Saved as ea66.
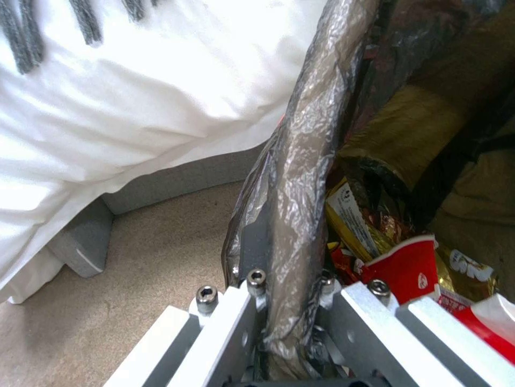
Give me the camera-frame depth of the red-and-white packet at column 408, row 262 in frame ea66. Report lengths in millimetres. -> 256
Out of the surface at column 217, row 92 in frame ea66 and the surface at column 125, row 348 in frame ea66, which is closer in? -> surface at column 217, row 92 in frame ea66
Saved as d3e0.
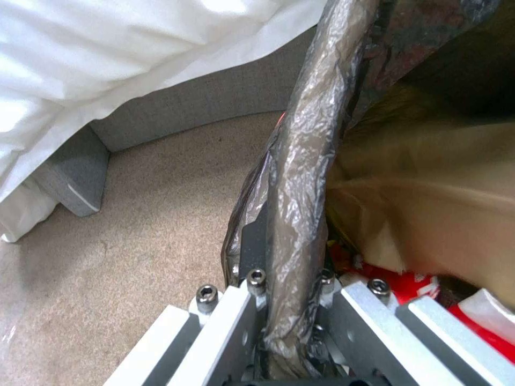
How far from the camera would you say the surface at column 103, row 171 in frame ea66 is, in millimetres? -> 445
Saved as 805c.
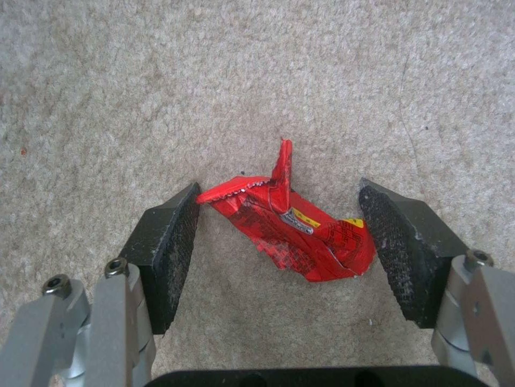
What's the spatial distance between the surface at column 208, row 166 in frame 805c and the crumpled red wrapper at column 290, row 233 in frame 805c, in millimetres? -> 49
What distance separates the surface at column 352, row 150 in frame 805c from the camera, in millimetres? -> 132
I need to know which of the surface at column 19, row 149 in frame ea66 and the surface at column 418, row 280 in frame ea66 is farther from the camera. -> surface at column 19, row 149 in frame ea66
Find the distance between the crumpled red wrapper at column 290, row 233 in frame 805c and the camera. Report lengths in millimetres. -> 119
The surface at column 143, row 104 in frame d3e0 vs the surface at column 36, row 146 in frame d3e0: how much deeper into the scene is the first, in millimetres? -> 160
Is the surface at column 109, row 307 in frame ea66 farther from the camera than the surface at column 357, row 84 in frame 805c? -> Yes.
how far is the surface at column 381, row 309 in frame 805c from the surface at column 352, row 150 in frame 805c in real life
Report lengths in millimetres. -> 66
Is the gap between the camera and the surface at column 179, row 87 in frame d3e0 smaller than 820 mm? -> Yes.
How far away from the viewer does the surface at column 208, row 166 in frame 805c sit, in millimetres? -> 133
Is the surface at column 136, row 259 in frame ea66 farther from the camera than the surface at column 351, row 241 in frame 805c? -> Yes.
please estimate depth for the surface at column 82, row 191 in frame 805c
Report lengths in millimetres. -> 134
